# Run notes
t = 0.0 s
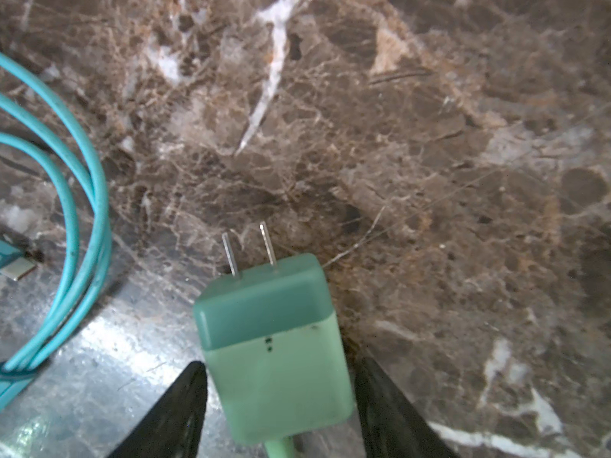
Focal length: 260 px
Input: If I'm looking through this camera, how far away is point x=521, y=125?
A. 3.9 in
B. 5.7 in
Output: A
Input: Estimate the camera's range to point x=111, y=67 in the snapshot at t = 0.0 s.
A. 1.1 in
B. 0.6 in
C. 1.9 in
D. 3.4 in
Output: D
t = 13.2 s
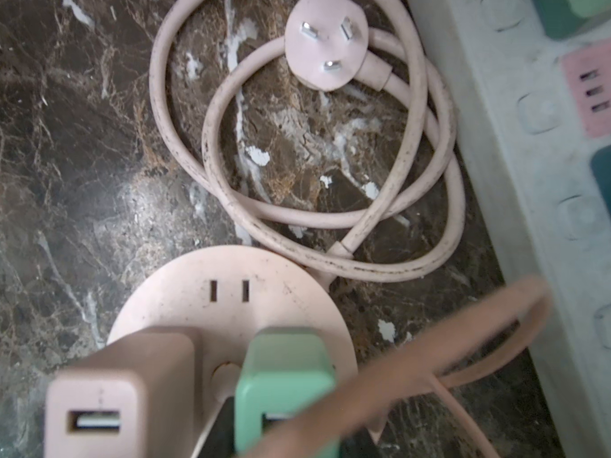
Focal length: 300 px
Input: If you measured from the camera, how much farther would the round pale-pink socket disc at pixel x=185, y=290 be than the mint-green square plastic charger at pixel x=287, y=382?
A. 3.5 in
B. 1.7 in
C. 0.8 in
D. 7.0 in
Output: B
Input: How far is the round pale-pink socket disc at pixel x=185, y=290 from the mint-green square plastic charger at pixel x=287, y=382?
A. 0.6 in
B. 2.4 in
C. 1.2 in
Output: B
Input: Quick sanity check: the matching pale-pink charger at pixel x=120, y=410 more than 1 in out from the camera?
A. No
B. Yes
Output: B
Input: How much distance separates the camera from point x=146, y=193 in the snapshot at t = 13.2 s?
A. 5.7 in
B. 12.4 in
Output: A
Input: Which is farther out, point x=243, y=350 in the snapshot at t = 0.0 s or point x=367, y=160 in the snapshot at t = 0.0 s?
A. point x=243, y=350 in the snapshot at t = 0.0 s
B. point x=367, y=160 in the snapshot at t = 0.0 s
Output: B
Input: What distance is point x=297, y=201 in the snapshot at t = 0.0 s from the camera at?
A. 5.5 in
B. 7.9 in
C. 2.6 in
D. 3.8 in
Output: D
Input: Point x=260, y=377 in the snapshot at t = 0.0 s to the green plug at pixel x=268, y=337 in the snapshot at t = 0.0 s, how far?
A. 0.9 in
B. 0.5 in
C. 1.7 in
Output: B
